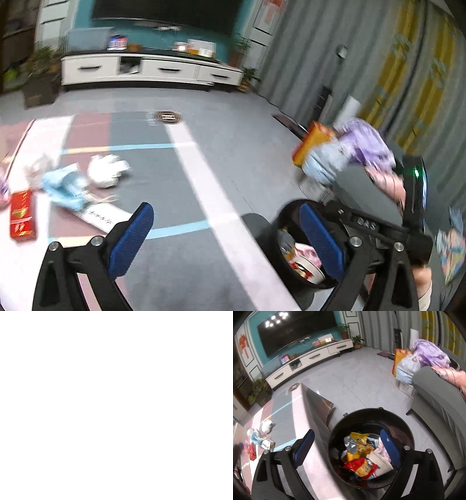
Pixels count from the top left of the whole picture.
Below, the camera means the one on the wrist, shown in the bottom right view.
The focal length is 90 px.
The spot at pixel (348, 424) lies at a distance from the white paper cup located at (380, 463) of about 15.1 centimetres.
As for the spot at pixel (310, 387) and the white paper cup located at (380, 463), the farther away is the spot at pixel (310, 387).
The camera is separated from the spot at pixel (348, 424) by 26.4 centimetres.
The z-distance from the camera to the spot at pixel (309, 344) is 147.3 centimetres.
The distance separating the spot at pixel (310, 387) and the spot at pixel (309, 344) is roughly 116.5 centimetres.
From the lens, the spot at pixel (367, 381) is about 102.4 centimetres away.
